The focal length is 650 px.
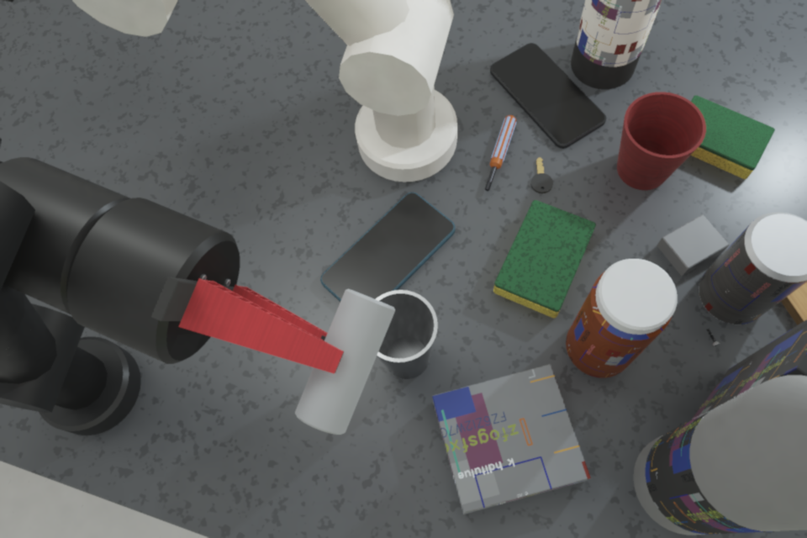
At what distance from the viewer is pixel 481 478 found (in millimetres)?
583

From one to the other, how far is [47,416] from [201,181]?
297 millimetres

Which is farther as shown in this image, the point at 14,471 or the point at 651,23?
the point at 14,471

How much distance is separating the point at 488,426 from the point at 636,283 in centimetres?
19.1

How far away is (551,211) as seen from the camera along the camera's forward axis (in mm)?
687

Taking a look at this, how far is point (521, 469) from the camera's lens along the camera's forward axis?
58.4 centimetres

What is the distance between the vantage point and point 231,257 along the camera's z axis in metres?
0.37

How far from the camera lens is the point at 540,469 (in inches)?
22.96

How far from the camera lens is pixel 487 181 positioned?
0.72m

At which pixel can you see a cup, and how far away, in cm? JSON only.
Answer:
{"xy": [659, 134], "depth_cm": 71.1}

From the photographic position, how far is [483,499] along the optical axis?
1.891ft

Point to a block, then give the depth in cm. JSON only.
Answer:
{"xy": [692, 245], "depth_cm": 66.6}

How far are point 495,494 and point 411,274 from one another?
0.774ft

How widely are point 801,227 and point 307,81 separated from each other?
0.56 metres

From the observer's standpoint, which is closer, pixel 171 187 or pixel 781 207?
pixel 781 207

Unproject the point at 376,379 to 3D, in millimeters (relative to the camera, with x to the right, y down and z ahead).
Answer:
(-27, 111, 655)

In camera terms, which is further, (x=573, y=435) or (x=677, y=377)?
(x=677, y=377)

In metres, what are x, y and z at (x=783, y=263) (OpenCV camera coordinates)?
(0.318, -0.005, 0.546)

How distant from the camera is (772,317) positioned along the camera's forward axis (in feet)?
2.14
